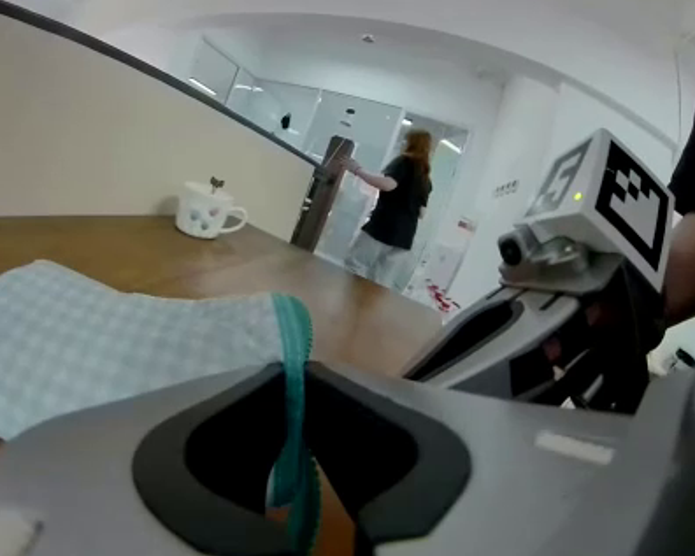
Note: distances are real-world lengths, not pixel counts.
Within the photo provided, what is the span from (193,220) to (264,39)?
4.607 m

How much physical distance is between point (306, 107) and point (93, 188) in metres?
3.919

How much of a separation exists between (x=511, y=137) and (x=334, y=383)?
2976 millimetres

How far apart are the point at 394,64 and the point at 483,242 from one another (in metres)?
2.709

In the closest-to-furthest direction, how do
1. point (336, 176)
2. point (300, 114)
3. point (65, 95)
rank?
point (65, 95), point (336, 176), point (300, 114)

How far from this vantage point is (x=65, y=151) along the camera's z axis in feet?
0.686

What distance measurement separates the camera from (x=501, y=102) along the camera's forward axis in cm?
280.9

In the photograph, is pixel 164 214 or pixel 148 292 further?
pixel 164 214

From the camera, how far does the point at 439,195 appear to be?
3493mm

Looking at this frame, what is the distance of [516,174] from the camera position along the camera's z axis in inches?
73.40

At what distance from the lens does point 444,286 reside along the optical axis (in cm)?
259.3

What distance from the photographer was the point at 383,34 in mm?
1507

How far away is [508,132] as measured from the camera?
7.632 feet

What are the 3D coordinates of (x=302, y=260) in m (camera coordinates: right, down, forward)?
(-0.098, -0.038, 0.575)

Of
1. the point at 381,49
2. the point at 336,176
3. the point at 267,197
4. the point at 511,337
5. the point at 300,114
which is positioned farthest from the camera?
the point at 300,114

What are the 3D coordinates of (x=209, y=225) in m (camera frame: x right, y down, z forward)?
(-0.248, -0.092, 0.428)

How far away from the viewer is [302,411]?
103 mm

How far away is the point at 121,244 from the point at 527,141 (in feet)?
8.373

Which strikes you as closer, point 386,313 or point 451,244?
point 386,313

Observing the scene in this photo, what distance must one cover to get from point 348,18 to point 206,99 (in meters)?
1.855

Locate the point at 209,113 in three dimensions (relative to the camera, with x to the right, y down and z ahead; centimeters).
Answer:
(-28.1, -34.5, 43.5)

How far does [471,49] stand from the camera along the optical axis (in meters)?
1.374

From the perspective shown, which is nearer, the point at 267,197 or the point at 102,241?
the point at 102,241
